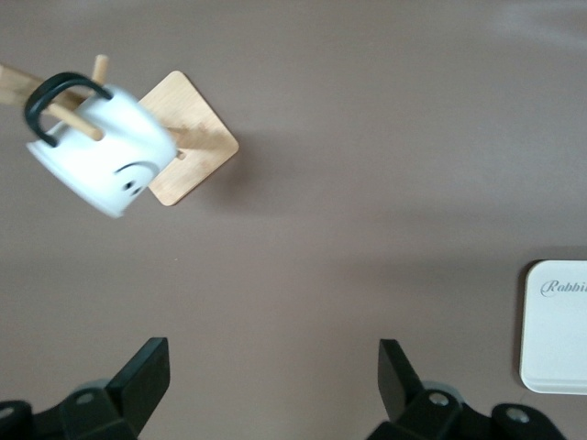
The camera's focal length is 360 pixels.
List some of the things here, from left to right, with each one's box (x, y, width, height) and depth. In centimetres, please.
- wooden mug rack: [0, 55, 238, 151]; 57.3 cm
- white mug: [25, 72, 152, 145]; 29.8 cm
- white plastic box: [520, 260, 67, 134]; 57.6 cm

